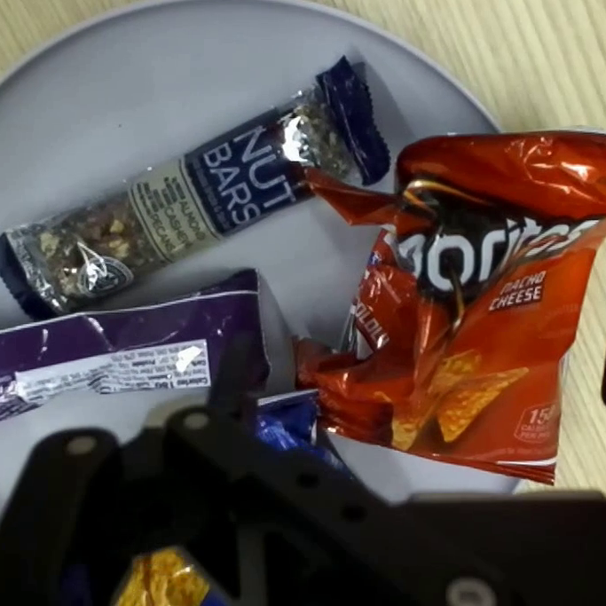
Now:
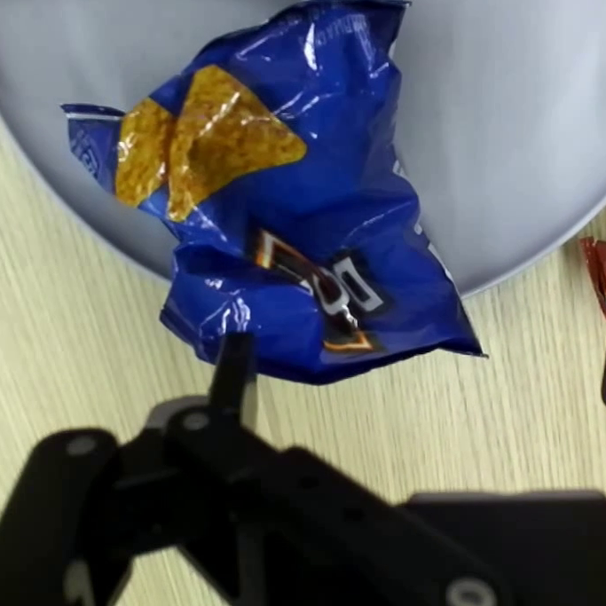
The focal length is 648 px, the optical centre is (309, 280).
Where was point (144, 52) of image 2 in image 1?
hidden
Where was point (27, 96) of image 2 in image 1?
hidden
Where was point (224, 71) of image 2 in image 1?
hidden
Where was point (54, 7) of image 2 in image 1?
[28, 433]
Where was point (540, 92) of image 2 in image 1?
hidden
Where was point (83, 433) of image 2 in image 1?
on the gripper
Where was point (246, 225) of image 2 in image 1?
out of view
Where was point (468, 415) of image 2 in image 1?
out of view
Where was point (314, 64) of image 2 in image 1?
hidden
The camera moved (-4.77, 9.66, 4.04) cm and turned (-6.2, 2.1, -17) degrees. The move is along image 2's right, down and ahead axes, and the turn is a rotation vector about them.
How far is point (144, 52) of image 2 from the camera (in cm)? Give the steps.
Match in image 1: hidden, so can't triangulate
Depth by eye: about 24.3 cm
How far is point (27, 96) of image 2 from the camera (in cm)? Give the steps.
Match in image 1: hidden, so can't triangulate
Depth by eye: about 24.3 cm
